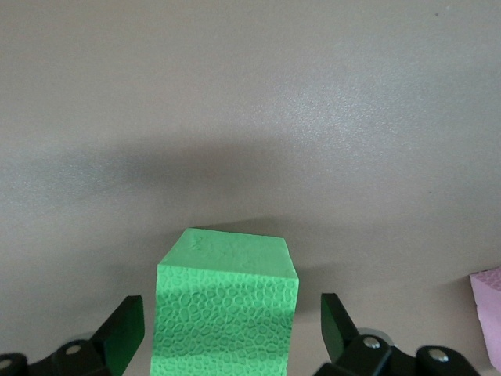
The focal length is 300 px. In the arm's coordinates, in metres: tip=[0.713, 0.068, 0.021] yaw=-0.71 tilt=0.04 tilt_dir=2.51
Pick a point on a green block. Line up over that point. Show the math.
Green block: at (227, 285)
Where the gripper would land: (232, 299)
Offset right in the image ≈ 0.002 m
Offset up in the image ≈ 0.023 m
Image right, in the arm's axes = (cos(yaw), sin(yaw)) = (cos(-0.71), sin(-0.71)) = (0.758, -0.652)
Image up, in the arm's axes = (-sin(yaw), cos(yaw)) = (0.652, 0.758)
Move = offset right × image right + offset up × image up = 0.002 × (0.758, -0.652) + 0.023 × (0.652, 0.758) = (0.017, 0.016) m
Target = tip + move = (0.713, 0.068) + (0.017, 0.016) = (0.730, 0.084) m
Length of the move = √(0.017² + 0.016²) = 0.023 m
Already lined up (within 0.02 m)? 0.023 ≥ 0.02, so no
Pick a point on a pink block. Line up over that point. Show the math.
Pink block: at (486, 282)
Where the gripper would land: (232, 299)
Offset right in the image ≈ 0.146 m
Offset up in the image ≈ 0.003 m
Image right, in the arm's axes = (cos(yaw), sin(yaw)) = (cos(-0.71), sin(-0.71)) = (0.758, -0.652)
Image up, in the arm's axes = (-sin(yaw), cos(yaw)) = (0.652, 0.758)
Move = offset right × image right + offset up × image up = 0.146 × (0.758, -0.652) + 0.003 × (0.652, 0.758) = (0.113, -0.093) m
Target = tip + move = (0.713, 0.068) + (0.113, -0.093) = (0.826, -0.025) m
Length of the move = √(0.113² + (-0.093)²) = 0.146 m
Already lined up (within 0.02 m)? 0.146 ≥ 0.02, so no
